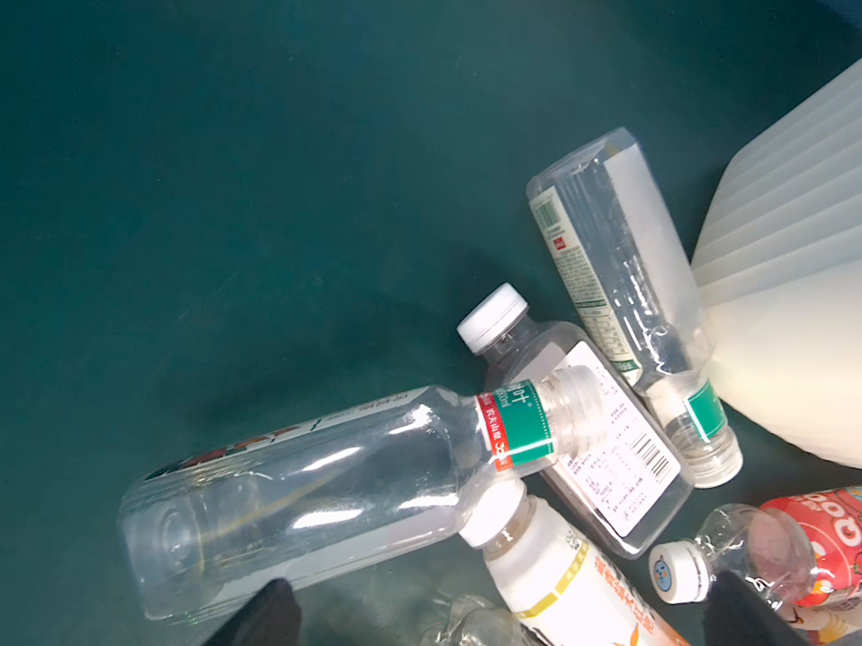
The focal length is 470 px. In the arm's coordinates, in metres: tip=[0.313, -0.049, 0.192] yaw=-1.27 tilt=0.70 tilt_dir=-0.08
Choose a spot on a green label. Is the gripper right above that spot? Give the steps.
Green label: at (705, 405)
Going straight down, the gripper lands at: (414, 506)
Error right in the image ≈ 0.176 m
Error up in the image ≈ 0.040 m
Image right, in the arm's axes = (cos(yaw), sin(yaw)) = (cos(-1.27), sin(-1.27)) = (0.296, -0.955)
Image up, in the arm's axes = (-sin(yaw), cos(yaw)) = (0.955, 0.296)
Move = error right · image right + error up · image up = 0.176 · (0.296, -0.955) + 0.040 · (0.955, 0.296) = (0.090, -0.156) m
Goal = tip + move = (0.313, -0.049) + (0.090, -0.156) = (0.403, -0.205) m
Distance to move = √(0.090² + (-0.156)²) = 0.180 m
Lined up (within 0.02 m)? 0.180 ≥ 0.02, so no
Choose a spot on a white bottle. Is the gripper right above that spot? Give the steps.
White bottle: at (566, 591)
Going straight down, the gripper lands at: (414, 506)
Error right in the image ≈ 0.077 m
Error up in the image ≈ -0.044 m
Image right, in the arm's axes = (cos(yaw), sin(yaw)) = (cos(-1.27), sin(-1.27)) = (0.296, -0.955)
Image up, in the arm's axes = (-sin(yaw), cos(yaw)) = (0.955, 0.296)
Move = error right · image right + error up · image up = 0.077 · (0.296, -0.955) + (-0.044) · (0.955, 0.296) = (-0.019, -0.087) m
Goal = tip + move = (0.313, -0.049) + (-0.019, -0.087) = (0.294, -0.136) m
Distance to move = √((-0.019)² + (-0.087)²) = 0.089 m
Lined up (within 0.02 m)? 0.089 ≥ 0.02, so no
